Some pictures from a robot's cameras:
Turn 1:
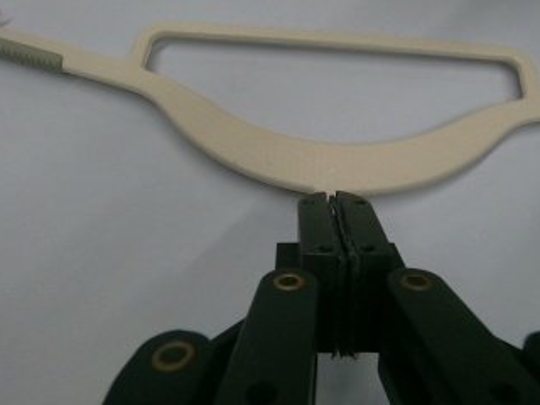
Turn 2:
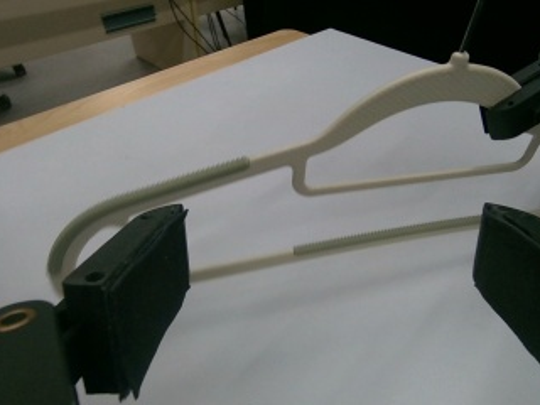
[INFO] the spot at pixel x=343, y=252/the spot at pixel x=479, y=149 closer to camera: spot at pixel x=343, y=252
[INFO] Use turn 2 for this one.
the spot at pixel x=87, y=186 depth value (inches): 13.4
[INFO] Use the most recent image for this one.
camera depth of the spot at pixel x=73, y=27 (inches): 51.3
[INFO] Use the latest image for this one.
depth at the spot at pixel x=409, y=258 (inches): 10.7
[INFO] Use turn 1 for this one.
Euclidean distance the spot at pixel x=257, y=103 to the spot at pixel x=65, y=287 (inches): 3.5
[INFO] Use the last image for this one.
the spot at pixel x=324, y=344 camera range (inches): 8.8
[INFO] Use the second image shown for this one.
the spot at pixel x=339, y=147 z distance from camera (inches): 14.8
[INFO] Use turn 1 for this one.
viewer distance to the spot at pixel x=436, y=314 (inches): 2.3
